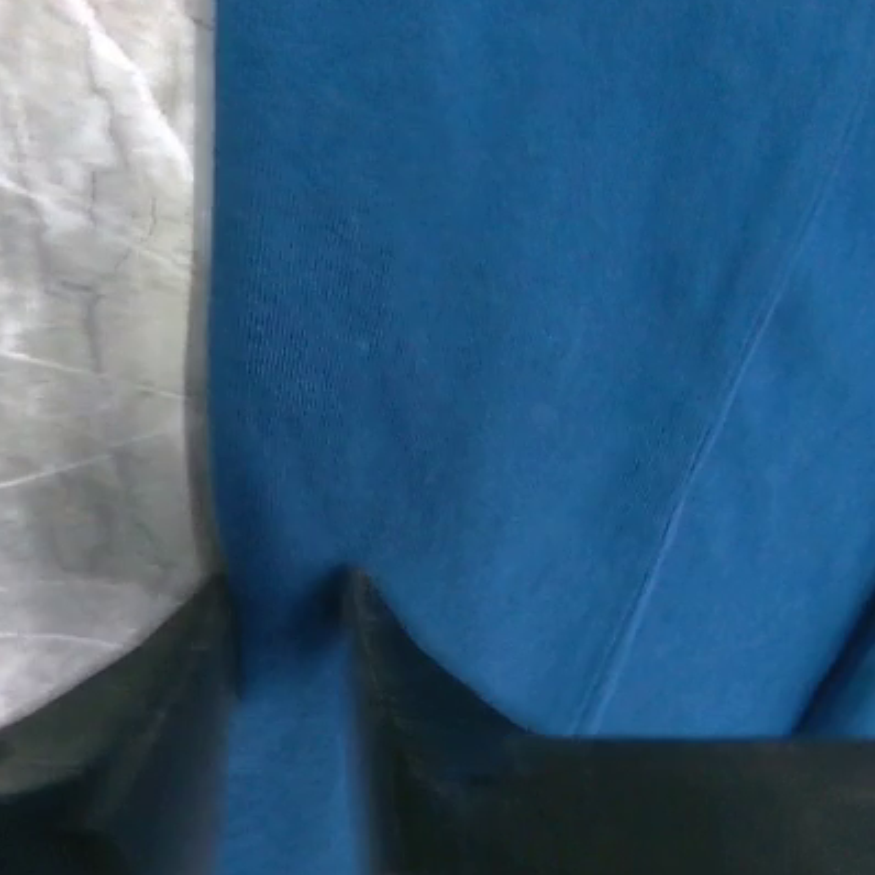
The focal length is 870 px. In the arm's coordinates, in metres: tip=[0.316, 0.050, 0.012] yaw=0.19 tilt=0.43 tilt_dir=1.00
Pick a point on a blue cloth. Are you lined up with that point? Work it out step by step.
Blue cloth: at (610, 256)
Where the gripper would land: (283, 585)
Offset right in the picture ≈ 0.056 m
Offset up in the picture ≈ 0.052 m
Picture right, in the arm's axes = (cos(yaw), sin(yaw)) = (cos(0.19), sin(0.19)) = (0.982, 0.189)
Picture up, in the arm's axes = (-sin(yaw), cos(yaw)) = (-0.189, 0.982)
Move = offset right × picture right + offset up × picture up = 0.056 × (0.982, 0.189) + 0.052 × (-0.189, 0.982) = (0.045, 0.062) m
Goal = tip + move = (0.316, 0.050) + (0.045, 0.062) = (0.361, 0.112) m
Length of the move = √(0.045² + 0.062²) = 0.077 m
Lined up (within 0.02 m)? 0.077 ≥ 0.02, so no
